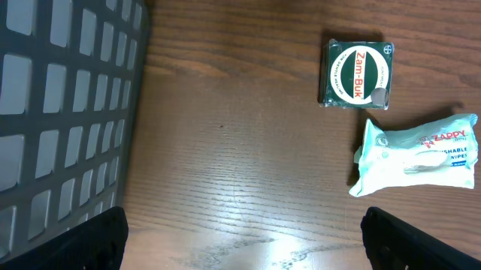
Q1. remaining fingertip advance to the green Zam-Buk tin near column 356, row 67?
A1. Roughly 16.8 centimeters

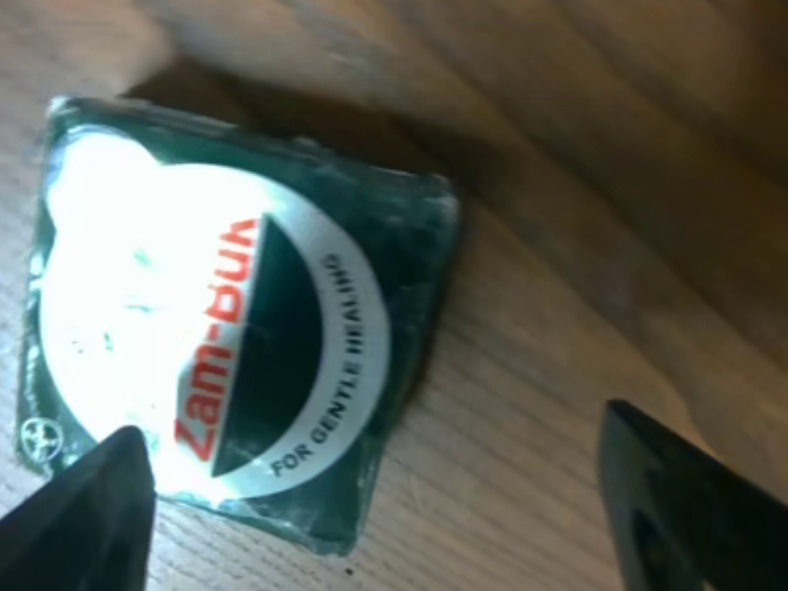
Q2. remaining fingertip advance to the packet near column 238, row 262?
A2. Roughly 1.3 centimeters

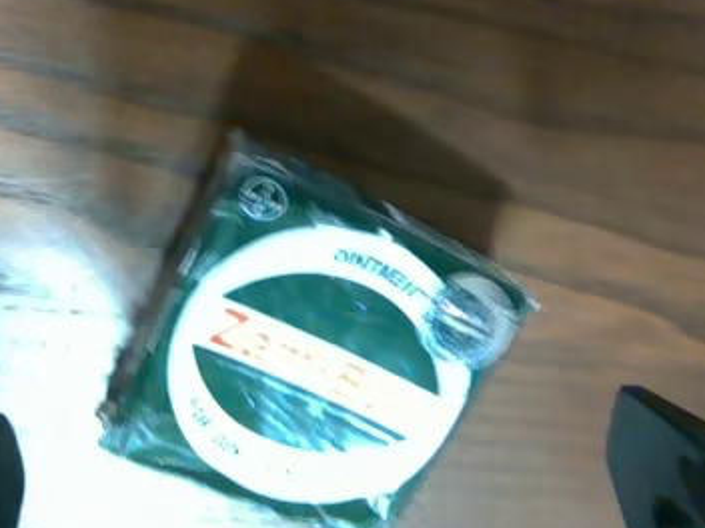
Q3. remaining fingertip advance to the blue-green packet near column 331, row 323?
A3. Roughly 2.7 centimeters

